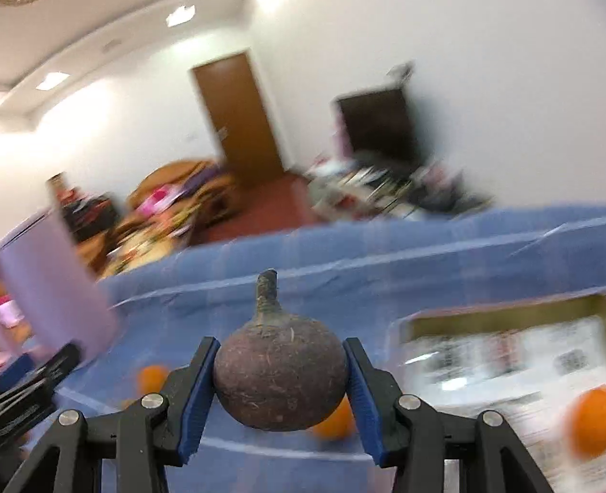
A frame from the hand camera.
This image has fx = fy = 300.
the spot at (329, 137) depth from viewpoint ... 2.7 meters
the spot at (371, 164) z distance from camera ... 1.8 meters
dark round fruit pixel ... (280, 377)
